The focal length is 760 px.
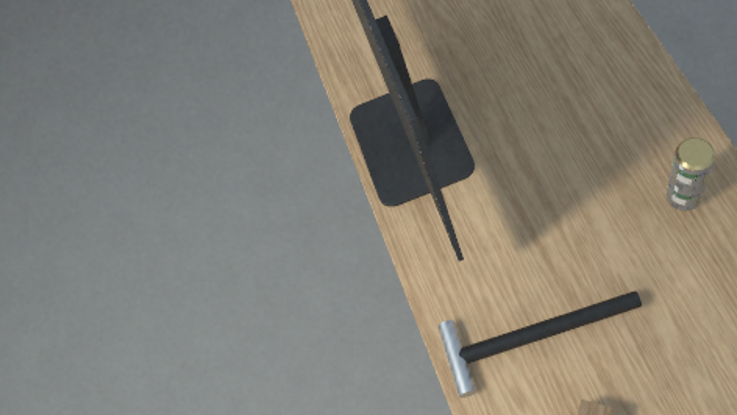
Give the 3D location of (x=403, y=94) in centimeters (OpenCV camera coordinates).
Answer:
(3.6, -11.6, 78.2)

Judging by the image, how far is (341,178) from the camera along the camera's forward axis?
2358mm

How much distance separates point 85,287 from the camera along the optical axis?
2.40 meters

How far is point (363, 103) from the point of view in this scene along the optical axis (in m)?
1.36

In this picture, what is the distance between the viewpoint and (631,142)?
121.2 centimetres

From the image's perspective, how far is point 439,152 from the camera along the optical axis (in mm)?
1280

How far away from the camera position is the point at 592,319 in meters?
1.08

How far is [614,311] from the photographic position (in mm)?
1073

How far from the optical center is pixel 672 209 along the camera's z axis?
1144 mm

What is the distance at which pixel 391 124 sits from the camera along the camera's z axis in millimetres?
1330
